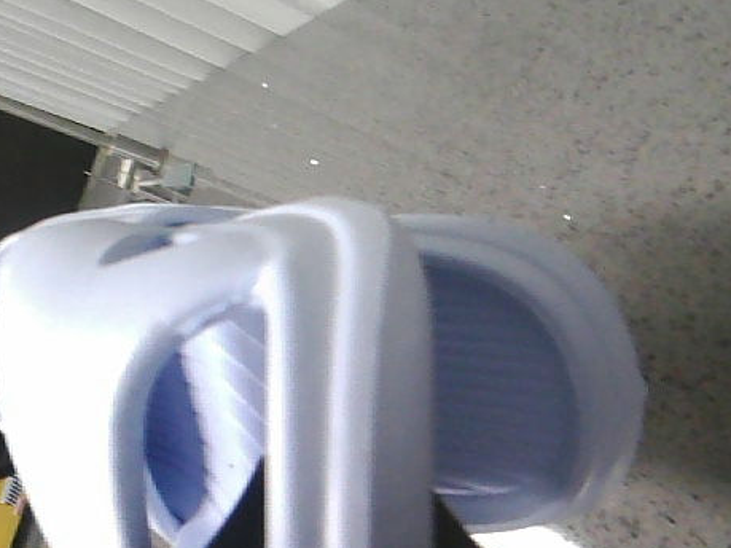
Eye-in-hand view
I want to know how far the slipper at [341, 348] is from the camera. (Unit: inches) Leave out the unit. 3.3
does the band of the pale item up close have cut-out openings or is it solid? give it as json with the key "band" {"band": "cut-out openings"}
Give the depth of the grey speckled stone table at [707, 125] relative to the camera. (Unit: inches) Leave out the unit. 14.4
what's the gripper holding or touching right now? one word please slipper
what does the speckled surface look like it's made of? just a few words speckled grey stone or terrazzo
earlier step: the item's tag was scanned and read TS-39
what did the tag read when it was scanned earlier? the tag read TS-39.
